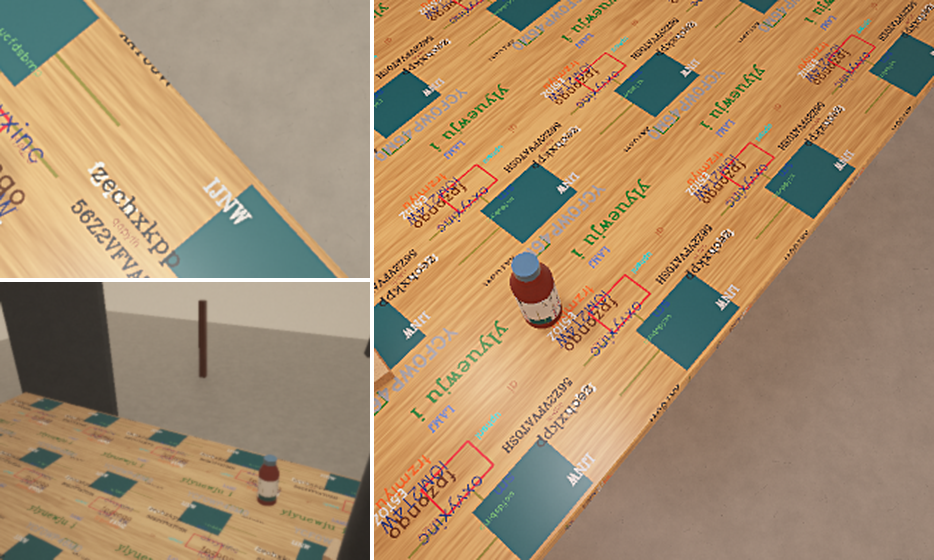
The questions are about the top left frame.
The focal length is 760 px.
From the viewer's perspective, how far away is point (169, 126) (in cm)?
54.2

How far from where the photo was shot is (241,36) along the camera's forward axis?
1424 mm

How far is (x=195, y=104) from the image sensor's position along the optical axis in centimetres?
138.9

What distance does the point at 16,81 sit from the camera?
55.7 centimetres

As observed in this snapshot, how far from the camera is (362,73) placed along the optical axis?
139.3cm
